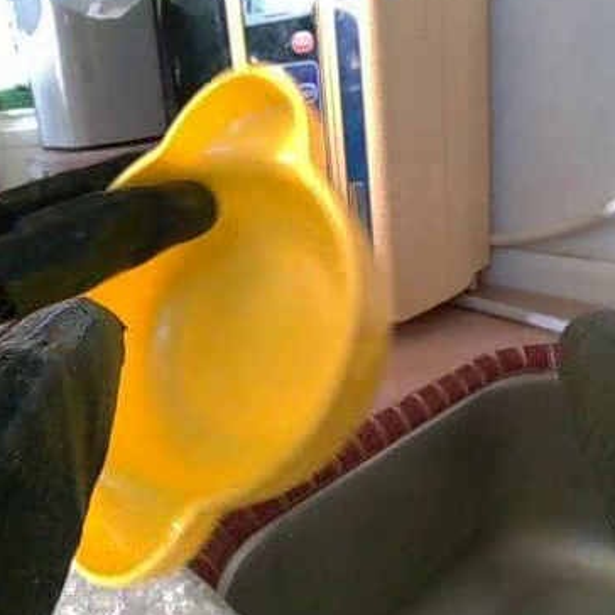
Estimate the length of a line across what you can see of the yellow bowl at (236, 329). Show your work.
True size ≈ 13.0 cm
Edges: (228, 510), (248, 70)
Apparent size = sqrt((248 - 228)^2 + (510 - 70)^2) = 440 px
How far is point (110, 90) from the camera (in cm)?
56.3
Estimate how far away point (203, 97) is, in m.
0.217
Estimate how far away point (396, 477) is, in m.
0.398
